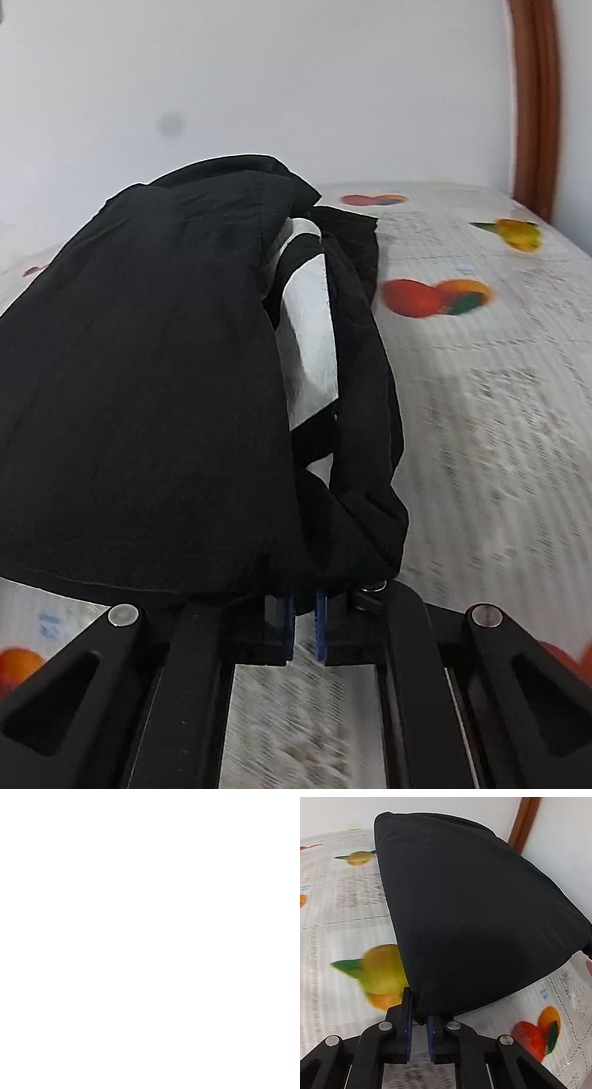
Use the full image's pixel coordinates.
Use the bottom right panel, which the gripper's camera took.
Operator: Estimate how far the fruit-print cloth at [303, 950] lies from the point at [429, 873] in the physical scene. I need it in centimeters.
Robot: 14.2 cm
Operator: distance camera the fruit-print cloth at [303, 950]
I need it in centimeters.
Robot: 11.9 cm
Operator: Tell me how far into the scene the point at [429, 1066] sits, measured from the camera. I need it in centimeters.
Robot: 9.9 cm
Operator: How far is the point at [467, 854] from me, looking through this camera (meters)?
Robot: 0.194 m
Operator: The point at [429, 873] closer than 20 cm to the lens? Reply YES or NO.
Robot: YES
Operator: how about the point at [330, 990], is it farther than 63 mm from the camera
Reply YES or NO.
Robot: YES
